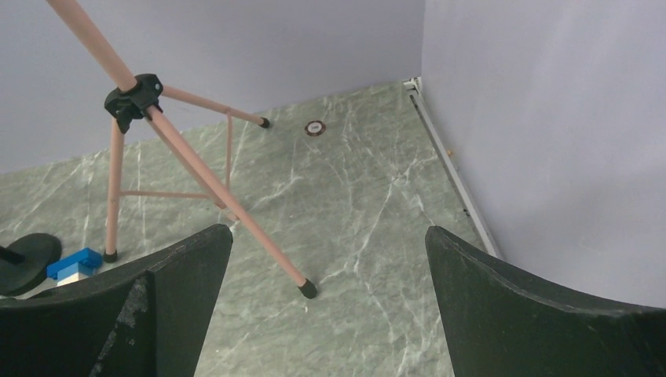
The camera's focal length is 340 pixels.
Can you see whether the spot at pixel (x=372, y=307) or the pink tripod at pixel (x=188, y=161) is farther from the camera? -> The spot at pixel (x=372, y=307)
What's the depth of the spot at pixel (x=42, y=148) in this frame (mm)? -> Approximately 694 millimeters
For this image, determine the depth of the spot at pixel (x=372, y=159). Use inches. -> Approximately 23.7 inches
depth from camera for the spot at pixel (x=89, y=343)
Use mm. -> Approximately 67 millimeters
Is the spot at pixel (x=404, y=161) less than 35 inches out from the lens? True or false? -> True
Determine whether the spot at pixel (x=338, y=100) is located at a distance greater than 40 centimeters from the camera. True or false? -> True
